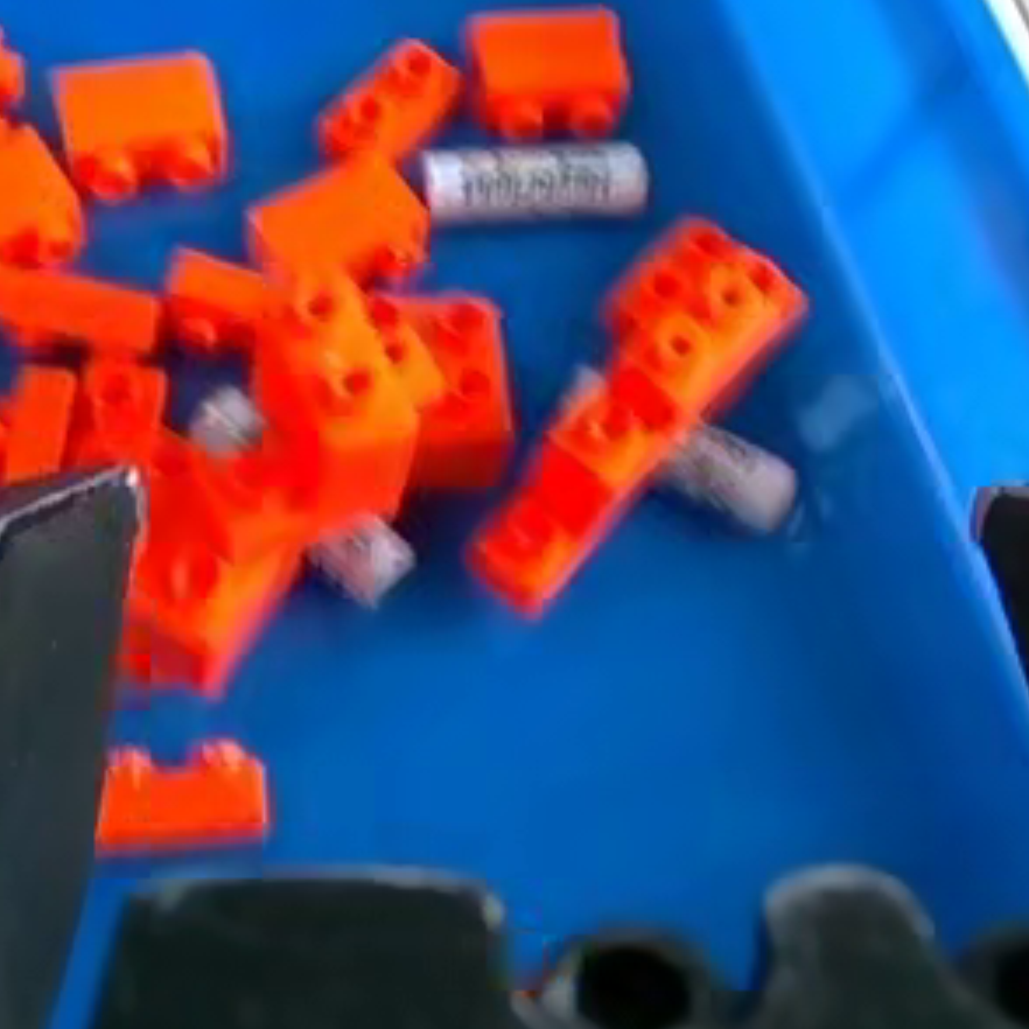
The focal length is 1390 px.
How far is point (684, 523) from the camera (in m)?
0.258
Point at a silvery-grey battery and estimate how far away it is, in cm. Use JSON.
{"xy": [568, 180], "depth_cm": 27.4}
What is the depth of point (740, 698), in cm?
24.4
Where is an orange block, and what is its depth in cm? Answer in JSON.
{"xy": [141, 120], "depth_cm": 26.1}
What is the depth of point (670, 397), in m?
0.241
